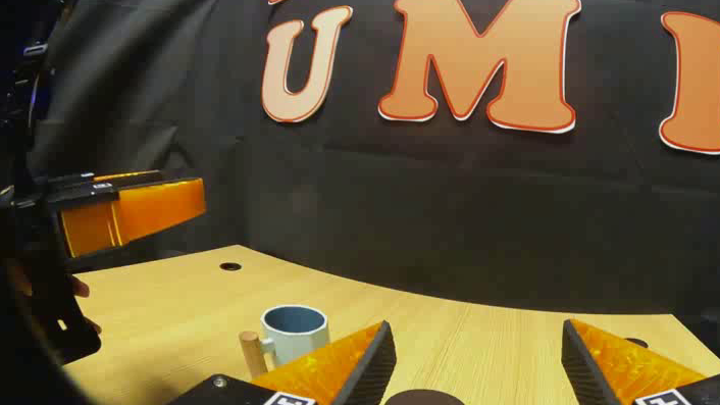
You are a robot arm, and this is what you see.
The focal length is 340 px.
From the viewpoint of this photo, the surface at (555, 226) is 513 mm away.
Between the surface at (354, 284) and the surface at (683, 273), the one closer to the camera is the surface at (683, 273).
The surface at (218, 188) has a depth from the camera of 1004 mm.
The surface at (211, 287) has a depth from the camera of 649 mm.
